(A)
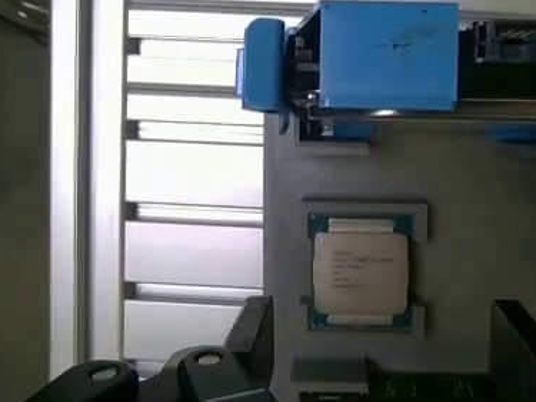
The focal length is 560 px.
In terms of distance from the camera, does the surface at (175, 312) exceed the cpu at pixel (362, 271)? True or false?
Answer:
True
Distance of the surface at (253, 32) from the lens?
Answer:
Around 9.8 centimeters.
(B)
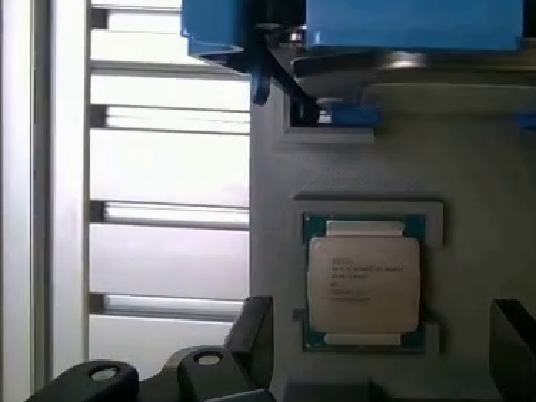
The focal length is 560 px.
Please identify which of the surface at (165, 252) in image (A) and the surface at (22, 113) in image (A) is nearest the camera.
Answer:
Going with the surface at (165, 252) in image (A).
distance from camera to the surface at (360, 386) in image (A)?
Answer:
Estimated at 24.9 centimeters.
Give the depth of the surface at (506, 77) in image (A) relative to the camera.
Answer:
Looks like 10.4 centimeters.
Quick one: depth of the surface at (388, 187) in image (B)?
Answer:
Its depth is about 21.7 centimeters.
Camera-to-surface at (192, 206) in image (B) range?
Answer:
I'd estimate 23.8 centimeters.
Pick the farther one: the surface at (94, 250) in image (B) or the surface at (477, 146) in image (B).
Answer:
The surface at (94, 250) in image (B).
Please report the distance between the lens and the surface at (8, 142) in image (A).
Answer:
Maybe 116.3 centimeters.
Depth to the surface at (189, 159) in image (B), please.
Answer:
23.5 centimeters from the camera.
